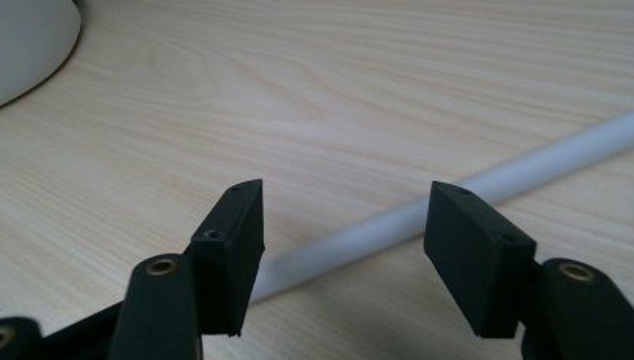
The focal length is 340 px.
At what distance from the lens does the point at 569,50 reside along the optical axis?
0.151 metres

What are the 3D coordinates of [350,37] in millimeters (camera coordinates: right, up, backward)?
(18, 75, -176)

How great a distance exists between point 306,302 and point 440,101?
10.1 cm

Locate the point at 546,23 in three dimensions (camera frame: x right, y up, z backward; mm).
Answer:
(110, 75, -160)

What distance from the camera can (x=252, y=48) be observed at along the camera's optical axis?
0.184 metres

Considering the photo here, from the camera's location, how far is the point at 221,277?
6.6cm

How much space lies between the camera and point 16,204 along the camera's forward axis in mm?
154

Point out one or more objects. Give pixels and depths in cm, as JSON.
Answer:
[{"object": "tube", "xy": [505, 176], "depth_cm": 12.3}]

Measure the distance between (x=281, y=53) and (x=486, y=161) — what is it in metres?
0.115

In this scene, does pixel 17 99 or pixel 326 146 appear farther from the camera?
pixel 17 99

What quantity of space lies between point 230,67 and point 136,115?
55mm

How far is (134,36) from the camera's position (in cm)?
20.6

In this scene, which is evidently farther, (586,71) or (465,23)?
(465,23)

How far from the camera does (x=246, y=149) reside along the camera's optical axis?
0.150 m

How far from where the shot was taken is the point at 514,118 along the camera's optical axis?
0.138 m

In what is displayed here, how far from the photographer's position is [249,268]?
0.259 feet

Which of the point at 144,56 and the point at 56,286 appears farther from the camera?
the point at 144,56

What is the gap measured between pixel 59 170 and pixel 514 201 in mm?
201
